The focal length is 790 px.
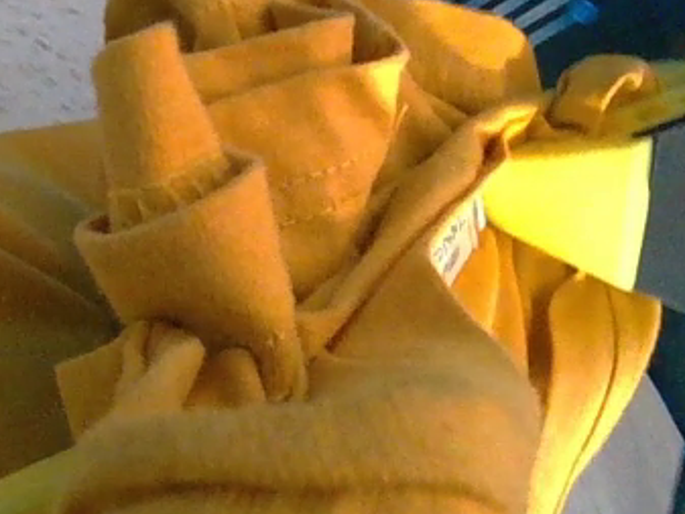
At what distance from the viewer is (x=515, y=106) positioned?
19.0 centimetres

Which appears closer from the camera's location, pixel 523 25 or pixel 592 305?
pixel 592 305

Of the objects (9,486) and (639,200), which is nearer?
(9,486)

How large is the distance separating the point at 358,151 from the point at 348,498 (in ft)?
0.25

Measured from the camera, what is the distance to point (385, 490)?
2.52 inches

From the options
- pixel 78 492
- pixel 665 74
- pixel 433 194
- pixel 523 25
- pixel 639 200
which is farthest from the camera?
pixel 523 25

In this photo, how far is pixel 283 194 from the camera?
0.12 m

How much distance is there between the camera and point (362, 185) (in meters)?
0.13

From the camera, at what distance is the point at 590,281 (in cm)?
20.8

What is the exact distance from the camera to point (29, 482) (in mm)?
73

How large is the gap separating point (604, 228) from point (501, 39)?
0.05 meters

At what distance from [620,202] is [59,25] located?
0.649ft

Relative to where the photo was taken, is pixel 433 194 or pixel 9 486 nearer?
pixel 9 486

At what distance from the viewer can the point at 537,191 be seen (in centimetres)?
18.9

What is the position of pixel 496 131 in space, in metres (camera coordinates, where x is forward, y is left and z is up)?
(0.187, -0.035, 0.029)

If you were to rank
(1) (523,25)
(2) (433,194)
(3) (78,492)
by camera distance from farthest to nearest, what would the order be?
1. (1) (523,25)
2. (2) (433,194)
3. (3) (78,492)

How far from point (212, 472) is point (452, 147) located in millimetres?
116

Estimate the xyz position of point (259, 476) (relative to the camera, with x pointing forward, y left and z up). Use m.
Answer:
(0.064, 0.007, -0.017)

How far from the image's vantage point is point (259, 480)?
0.210 feet

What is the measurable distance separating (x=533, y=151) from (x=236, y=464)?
14.0cm

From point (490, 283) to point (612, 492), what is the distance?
36.7 centimetres

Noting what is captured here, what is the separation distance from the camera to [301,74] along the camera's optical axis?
12.7 centimetres

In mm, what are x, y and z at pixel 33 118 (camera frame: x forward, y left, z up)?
(241, 99, 44)
